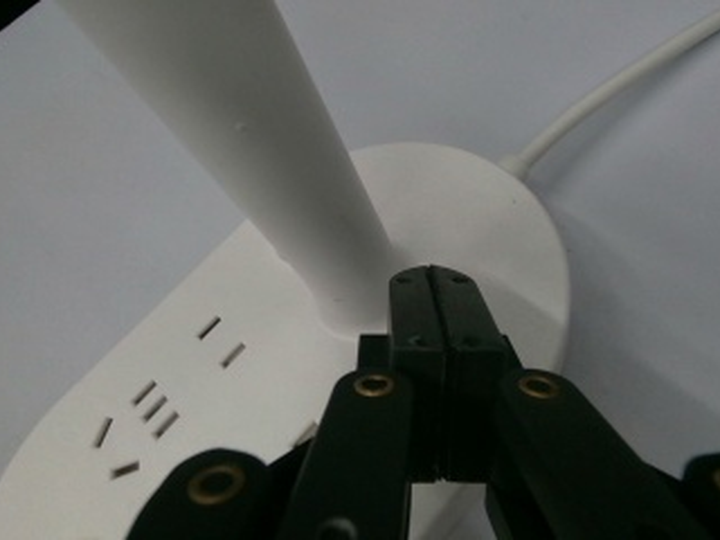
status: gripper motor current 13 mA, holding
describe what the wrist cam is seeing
A closed gripper is in the foreground, above a rounded base with outlet-style slots in it. A thick post rises from the base toward the top left, and a cord leaves it toward the top right. It all sits on a plain, pale surface.

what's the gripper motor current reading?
The gripper motor current is 13 mA.

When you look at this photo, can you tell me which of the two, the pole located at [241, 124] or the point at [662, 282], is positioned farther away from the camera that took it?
the point at [662, 282]

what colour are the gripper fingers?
The gripper fingers are black.

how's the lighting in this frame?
Dim, soft and a bit grey.

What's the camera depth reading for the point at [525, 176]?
0.162 m

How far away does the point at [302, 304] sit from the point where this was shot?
0.132 m

